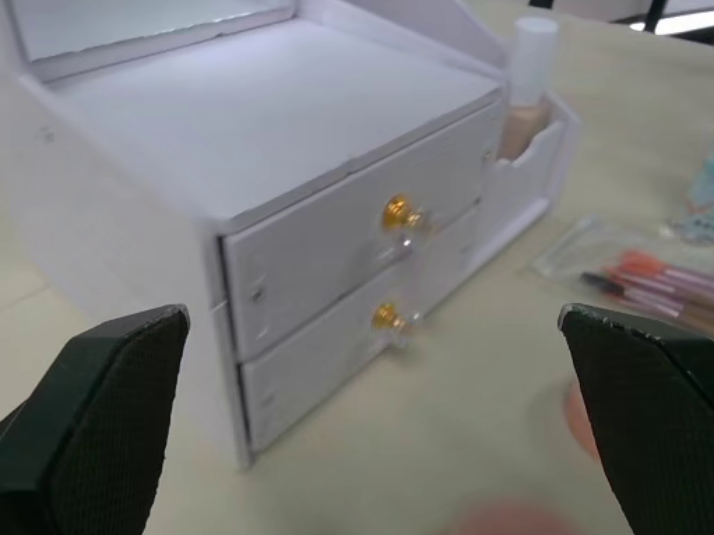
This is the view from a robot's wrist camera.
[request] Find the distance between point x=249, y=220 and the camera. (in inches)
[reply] About 6.1 inches.
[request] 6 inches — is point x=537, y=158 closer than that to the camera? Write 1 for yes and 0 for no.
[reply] 0
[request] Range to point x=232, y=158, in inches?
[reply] It's roughly 7.0 inches from the lens.
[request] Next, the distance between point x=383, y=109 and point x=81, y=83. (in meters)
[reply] Just about 0.123 meters.
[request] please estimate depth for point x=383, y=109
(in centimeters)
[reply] 21.4 centimeters.
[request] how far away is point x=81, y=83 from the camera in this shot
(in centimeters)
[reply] Roughly 21.7 centimeters from the viewpoint.
